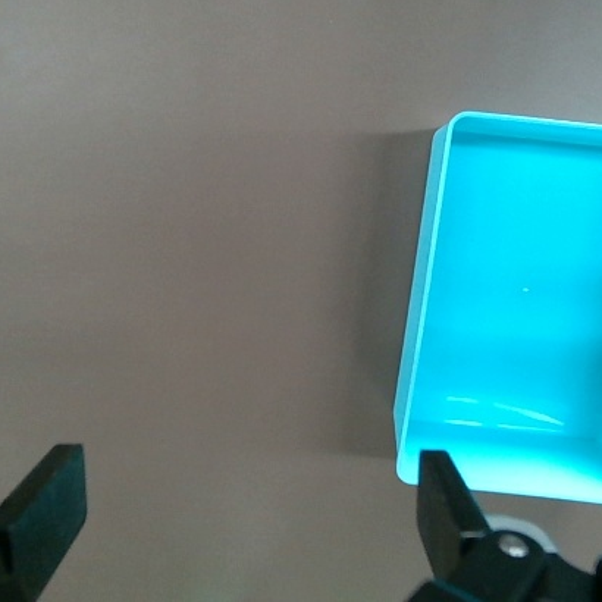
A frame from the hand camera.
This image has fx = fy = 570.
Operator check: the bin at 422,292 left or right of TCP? right
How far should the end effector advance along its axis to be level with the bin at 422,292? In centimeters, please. roughly 32.2 centimetres
